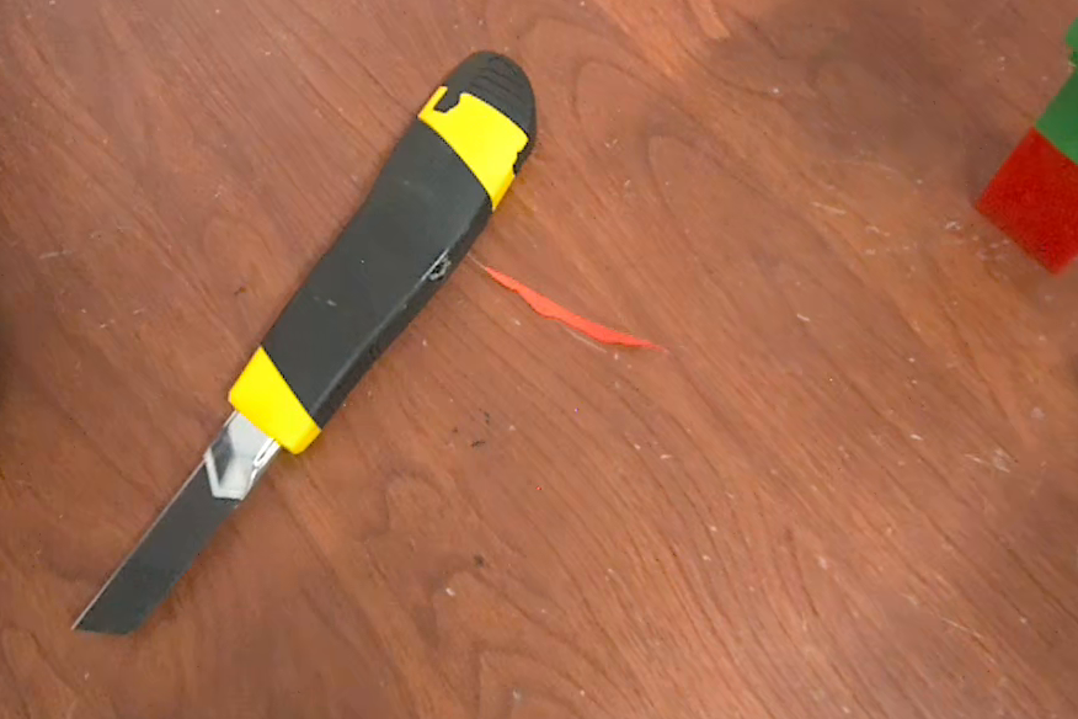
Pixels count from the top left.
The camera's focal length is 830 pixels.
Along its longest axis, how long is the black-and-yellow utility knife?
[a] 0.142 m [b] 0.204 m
[b]
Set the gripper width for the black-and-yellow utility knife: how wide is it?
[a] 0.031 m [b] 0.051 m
[a]
